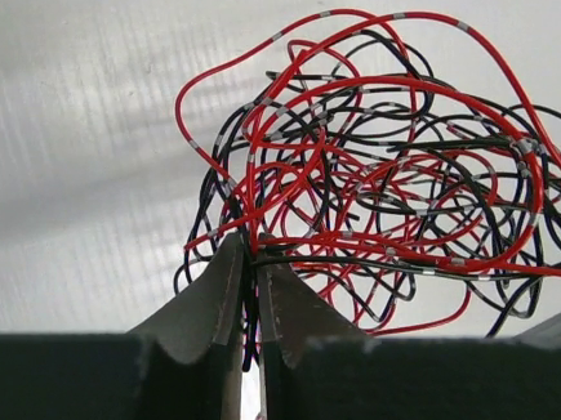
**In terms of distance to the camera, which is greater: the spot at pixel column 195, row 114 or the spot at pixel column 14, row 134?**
spot at pixel column 195, row 114

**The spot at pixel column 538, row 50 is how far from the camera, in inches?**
11.2

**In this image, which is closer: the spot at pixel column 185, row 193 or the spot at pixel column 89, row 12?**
spot at pixel column 89, row 12

